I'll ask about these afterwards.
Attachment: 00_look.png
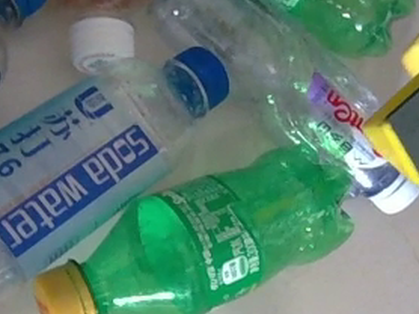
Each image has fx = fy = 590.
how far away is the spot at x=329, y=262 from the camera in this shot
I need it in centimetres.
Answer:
35.0 cm
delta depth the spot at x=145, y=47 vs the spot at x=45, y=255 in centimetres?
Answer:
10.3 cm
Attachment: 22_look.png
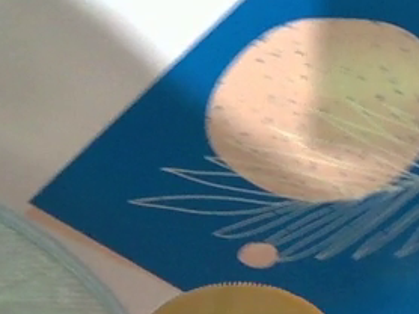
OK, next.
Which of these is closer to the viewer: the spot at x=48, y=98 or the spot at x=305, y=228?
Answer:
The spot at x=48, y=98
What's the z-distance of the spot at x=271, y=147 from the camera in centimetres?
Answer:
46.4 cm
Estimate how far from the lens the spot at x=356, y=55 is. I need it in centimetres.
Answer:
41.2 cm
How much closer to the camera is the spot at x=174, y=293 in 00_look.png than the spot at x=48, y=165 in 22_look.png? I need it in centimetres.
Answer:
22.4 cm
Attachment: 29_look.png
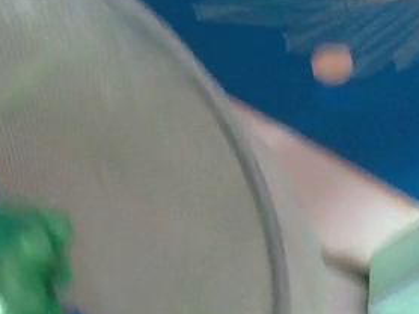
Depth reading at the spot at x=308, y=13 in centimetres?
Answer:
49.4 cm
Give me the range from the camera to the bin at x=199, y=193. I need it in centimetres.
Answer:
29.1 cm
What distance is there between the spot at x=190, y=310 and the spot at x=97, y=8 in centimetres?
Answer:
14.8 cm
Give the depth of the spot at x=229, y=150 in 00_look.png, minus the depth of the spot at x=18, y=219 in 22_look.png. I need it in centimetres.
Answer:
7.0 cm
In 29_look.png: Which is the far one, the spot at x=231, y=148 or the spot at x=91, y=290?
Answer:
The spot at x=91, y=290
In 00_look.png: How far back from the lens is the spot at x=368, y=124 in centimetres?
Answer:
25.7 cm
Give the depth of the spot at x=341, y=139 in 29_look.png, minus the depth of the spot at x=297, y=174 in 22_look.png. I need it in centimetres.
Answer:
11.8 cm
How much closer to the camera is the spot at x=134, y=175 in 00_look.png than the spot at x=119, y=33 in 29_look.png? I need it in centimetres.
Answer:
3.8 cm
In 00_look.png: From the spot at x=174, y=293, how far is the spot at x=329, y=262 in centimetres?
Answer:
13.1 cm
